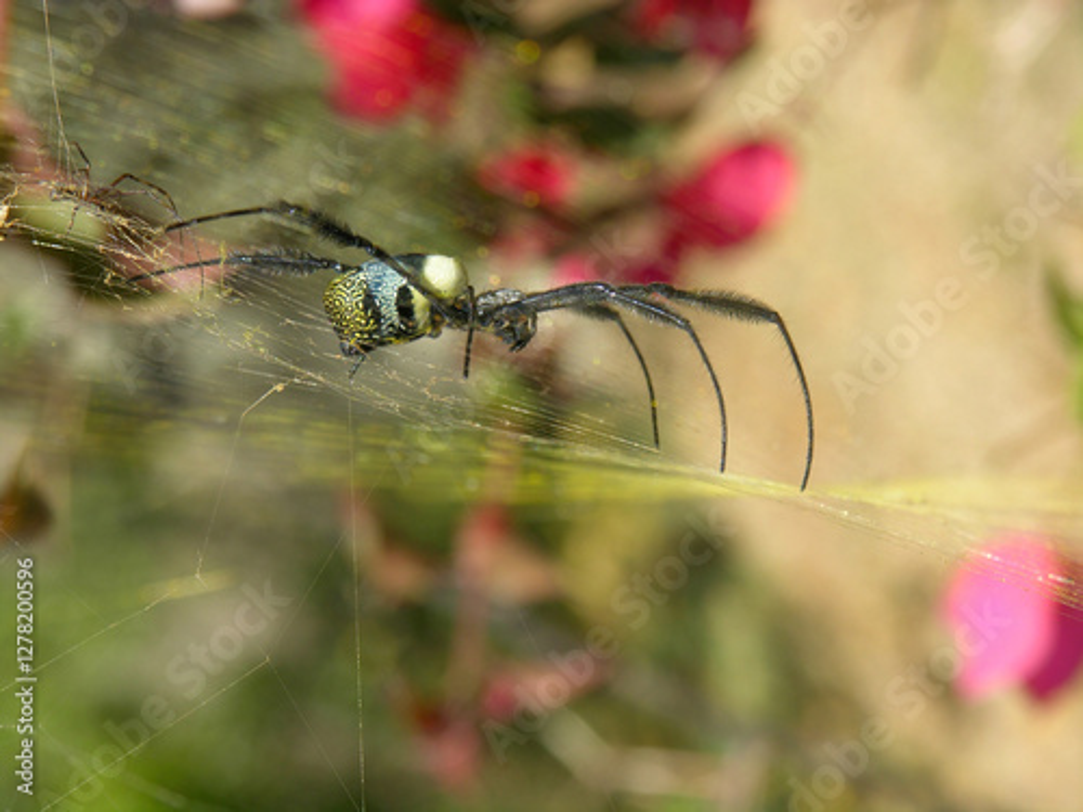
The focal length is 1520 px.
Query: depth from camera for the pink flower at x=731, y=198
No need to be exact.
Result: About 11 inches.
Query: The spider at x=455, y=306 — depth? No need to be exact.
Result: About 7 inches.
